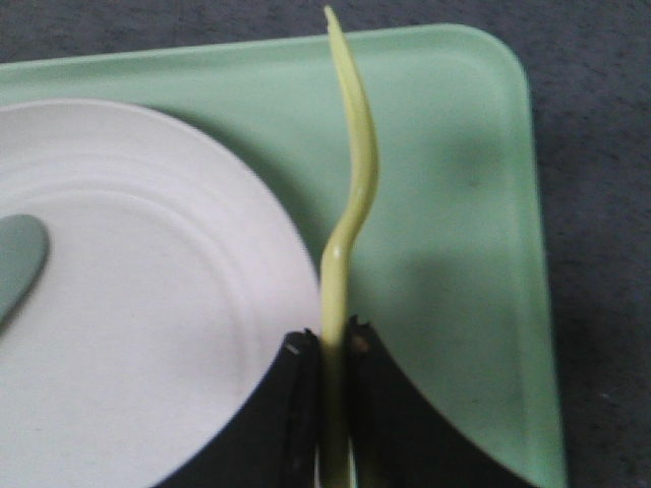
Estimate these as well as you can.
The range from the camera to the spot at pixel column 373, row 433 is 3.0 inches.
From the spot at pixel column 373, row 433 to the spot at pixel column 72, row 171 it is 7.5 inches.
The real-world distance between the spot at pixel column 115, row 177 and the spot at pixel column 27, row 416 is approximately 4.0 inches.
The camera sees the spot at pixel column 115, row 177 at a depth of 8.5 inches.
In this image, the depth of the spot at pixel column 80, row 33 is roughly 9.4 inches.
Weighing the spot at pixel column 649, row 342 against the spot at pixel column 21, row 26 for camera distance, the nearer is the spot at pixel column 649, row 342.
The distance between the lens and the spot at pixel column 72, row 171 is 8.6 inches.
The image puts the spot at pixel column 27, row 416 at a depth of 7.9 inches.
